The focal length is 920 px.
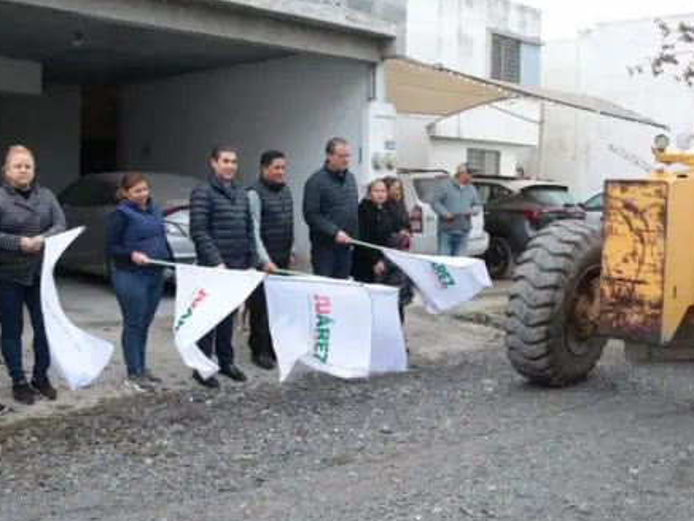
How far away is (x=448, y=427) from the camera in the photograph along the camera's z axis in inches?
222

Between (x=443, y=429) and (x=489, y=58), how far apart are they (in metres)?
18.9

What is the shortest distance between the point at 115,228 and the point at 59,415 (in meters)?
1.26

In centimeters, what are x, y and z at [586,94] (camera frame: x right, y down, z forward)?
(694, -480, 2619)

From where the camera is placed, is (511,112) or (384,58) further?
(511,112)

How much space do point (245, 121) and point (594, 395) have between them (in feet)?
24.3

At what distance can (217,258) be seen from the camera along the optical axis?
6.42m

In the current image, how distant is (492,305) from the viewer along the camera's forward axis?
34.6 ft

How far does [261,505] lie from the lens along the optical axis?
432 centimetres

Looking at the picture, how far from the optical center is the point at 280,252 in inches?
283

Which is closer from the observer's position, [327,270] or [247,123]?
[327,270]

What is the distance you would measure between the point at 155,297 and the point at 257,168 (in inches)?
247

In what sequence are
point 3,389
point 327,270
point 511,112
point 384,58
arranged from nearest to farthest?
point 3,389 < point 327,270 < point 384,58 < point 511,112

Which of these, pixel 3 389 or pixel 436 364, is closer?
pixel 3 389

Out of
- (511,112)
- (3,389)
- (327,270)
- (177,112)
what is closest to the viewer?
(3,389)

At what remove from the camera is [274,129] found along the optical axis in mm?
12056

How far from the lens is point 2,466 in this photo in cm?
487

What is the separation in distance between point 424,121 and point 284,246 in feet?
40.7

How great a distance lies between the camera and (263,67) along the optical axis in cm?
1206

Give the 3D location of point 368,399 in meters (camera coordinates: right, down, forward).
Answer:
(0.15, 0.95, 6.32)

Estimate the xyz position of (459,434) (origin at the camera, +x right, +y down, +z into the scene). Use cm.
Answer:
(67, 104, 550)

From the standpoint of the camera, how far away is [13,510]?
4.28 metres

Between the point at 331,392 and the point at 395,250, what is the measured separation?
154 centimetres
